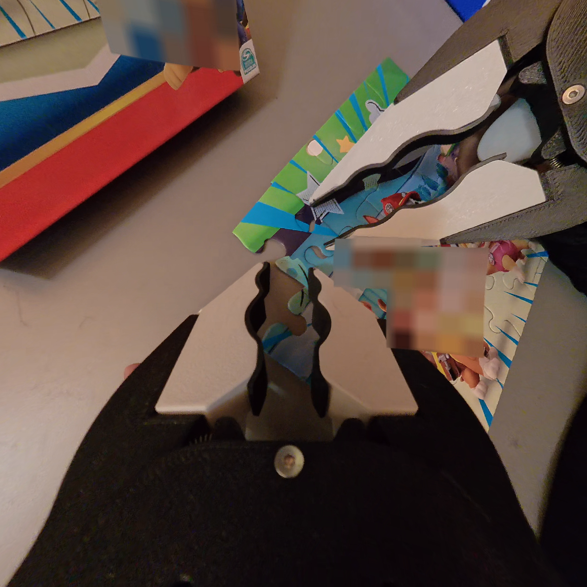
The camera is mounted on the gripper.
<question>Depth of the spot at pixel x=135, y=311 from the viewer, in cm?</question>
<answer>Approximately 12.9 cm.</answer>
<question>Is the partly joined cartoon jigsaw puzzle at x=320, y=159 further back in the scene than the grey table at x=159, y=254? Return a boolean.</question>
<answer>True</answer>
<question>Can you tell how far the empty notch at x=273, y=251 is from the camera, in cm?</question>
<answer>Roughly 15.7 cm.</answer>
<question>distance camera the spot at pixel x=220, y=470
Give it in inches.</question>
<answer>The spot at pixel x=220, y=470 sits about 1.9 in away.</answer>
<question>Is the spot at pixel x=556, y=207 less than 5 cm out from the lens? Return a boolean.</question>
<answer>False</answer>
